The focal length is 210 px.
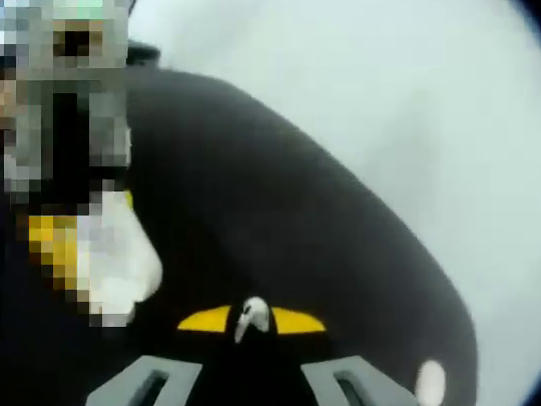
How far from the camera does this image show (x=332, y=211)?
0.282 m

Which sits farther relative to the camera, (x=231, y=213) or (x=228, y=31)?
(x=228, y=31)

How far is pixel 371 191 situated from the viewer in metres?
0.480

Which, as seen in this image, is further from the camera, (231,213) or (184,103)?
(184,103)

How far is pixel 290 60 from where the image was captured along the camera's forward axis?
52.5cm

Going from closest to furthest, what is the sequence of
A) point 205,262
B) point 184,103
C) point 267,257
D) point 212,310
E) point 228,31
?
1. point 212,310
2. point 205,262
3. point 267,257
4. point 184,103
5. point 228,31

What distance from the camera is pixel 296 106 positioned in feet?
1.860

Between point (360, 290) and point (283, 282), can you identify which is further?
point (360, 290)

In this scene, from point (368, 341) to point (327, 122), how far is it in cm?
51.4

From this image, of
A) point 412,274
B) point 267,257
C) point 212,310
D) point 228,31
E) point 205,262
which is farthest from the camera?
point 228,31

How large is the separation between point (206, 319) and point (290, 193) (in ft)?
0.623

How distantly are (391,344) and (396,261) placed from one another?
15.9 cm

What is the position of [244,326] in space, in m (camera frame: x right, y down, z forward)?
(-0.013, 0.069, 0.105)

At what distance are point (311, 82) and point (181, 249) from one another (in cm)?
56.0

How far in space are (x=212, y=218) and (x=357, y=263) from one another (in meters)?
0.165

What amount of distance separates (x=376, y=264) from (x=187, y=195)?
234 millimetres

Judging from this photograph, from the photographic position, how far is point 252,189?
0.223m

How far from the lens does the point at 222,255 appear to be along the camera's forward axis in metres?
0.143

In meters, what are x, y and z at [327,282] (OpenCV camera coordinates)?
(0.051, 0.069, 0.174)

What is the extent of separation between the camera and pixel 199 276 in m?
0.122

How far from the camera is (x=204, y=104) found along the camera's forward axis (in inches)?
14.57

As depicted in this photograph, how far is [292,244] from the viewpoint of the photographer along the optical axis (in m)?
0.190

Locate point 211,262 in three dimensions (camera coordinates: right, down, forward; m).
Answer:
(-0.039, 0.040, 0.134)
